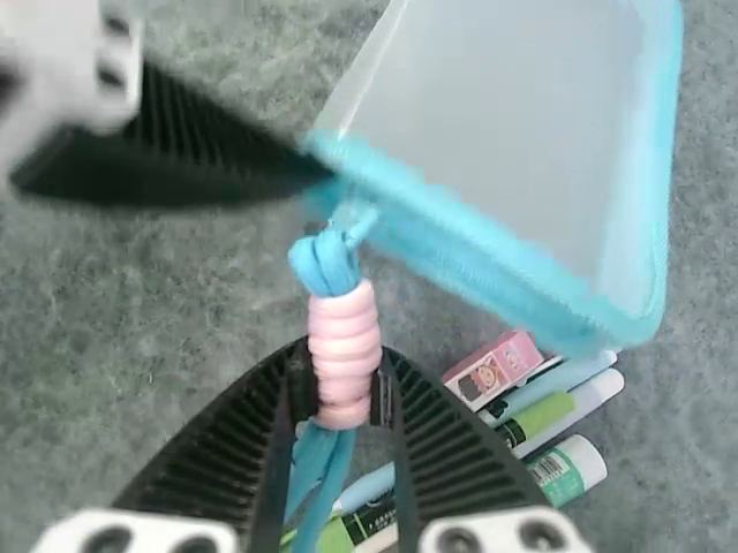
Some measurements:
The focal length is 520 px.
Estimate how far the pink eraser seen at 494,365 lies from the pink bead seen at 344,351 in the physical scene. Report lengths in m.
0.096 m
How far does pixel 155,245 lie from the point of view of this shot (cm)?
19.6 cm
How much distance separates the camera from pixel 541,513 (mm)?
77 mm
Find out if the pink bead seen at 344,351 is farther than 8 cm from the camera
yes
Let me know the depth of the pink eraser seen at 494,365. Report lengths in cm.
20.1 cm
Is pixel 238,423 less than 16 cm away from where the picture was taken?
yes
